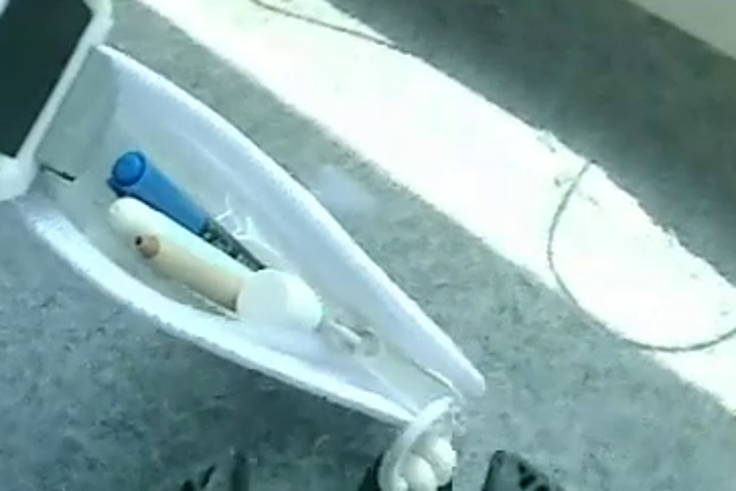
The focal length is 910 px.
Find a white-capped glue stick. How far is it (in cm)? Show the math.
Position in the image: (171, 258)
Edges: (134, 239), (238, 294)
Size in pixels = sqrt((238 - 134)^2 + (294 - 239)^2) = 118 px
Physical size: about 2.6 cm
Depth = focal length * physical size / size in pixels = 910 * 2.6 / 118 = 20.1 cm
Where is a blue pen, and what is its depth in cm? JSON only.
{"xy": [138, 181], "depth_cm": 20.0}
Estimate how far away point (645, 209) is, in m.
0.429
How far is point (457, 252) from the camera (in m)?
0.411
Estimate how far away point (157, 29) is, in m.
0.462
